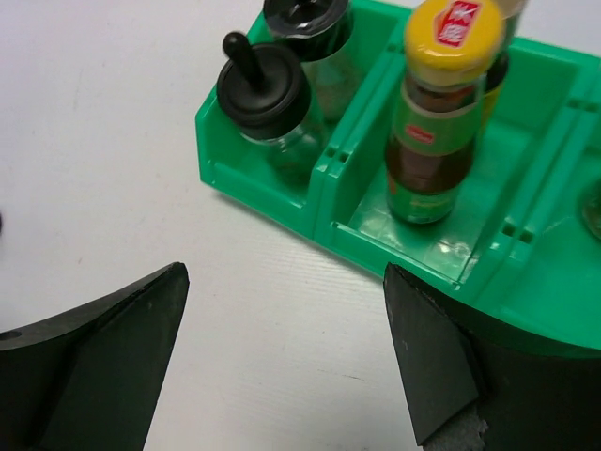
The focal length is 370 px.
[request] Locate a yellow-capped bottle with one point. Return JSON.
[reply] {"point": [434, 122]}
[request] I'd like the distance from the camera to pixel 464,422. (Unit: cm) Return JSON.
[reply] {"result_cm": 8}
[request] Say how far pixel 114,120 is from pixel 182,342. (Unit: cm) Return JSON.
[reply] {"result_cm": 26}
